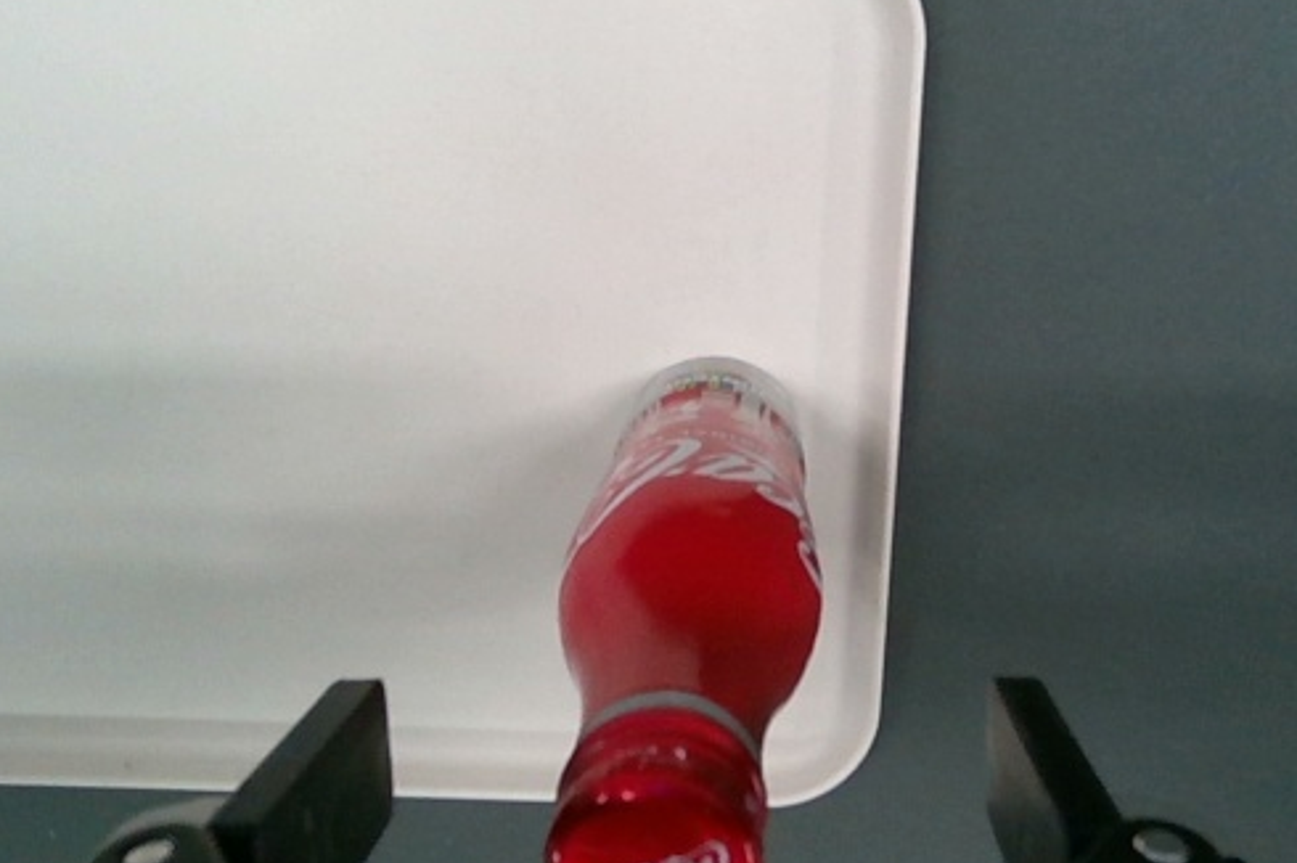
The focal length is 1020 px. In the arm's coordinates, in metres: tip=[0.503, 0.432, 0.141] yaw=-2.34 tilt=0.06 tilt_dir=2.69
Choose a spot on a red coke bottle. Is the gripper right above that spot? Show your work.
Red coke bottle: pixel (692, 570)
Where the gripper would land: (679, 697)
Offset right in the picture: about 0.002 m
Offset up in the picture: about 0.010 m
Picture right, in the arm's axes = (cos(yaw), sin(yaw)) = (cos(-2.34), sin(-2.34)) = (-0.696, -0.718)
Picture up, in the arm's axes = (-sin(yaw), cos(yaw)) = (0.718, -0.696)
Move = offset right * picture right + offset up * picture up = 0.002 * (-0.696, -0.718) + 0.010 * (0.718, -0.696) = (0.006, -0.008) m
Target = tip + move = (0.503, 0.432) + (0.006, -0.008) = (0.509, 0.424) m
Length of the move = sqrt(0.006^2 + (-0.008)^2) = 0.010 m
Lined up (within 0.02 m)? 0.010 < 0.02, so yes
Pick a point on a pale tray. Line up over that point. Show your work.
Pale tray: pixel (284, 242)
Where the gripper would land: (679, 697)
Offset right in the picture: about -0.119 m
Offset up in the picture: about 0.059 m
Picture right, in the arm's axes = (cos(yaw), sin(yaw)) = (cos(-2.34), sin(-2.34)) = (-0.696, -0.718)
Picture up, in the arm's axes = (-sin(yaw), cos(yaw)) = (0.718, -0.696)
Move = offset right * picture right + offset up * picture up = -0.119 * (-0.696, -0.718) + 0.059 * (0.718, -0.696) = (0.125, 0.044) m
Target = tip + move = (0.503, 0.432) + (0.125, 0.044) = (0.628, 0.476) m
Length of the move = sqrt(0.125^2 + 0.044^2) = 0.133 m
Lined up already (within 0.02 m)? 0.133 >= 0.02, so no
